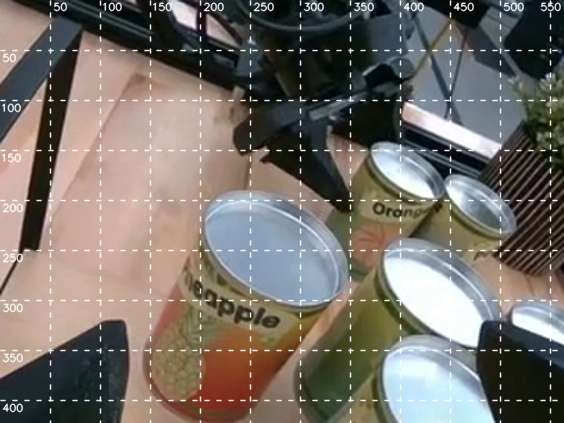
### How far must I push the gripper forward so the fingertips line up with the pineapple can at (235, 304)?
Looks like 12.0 cm.

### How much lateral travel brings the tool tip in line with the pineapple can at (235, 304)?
Approximately 2.0 cm left.

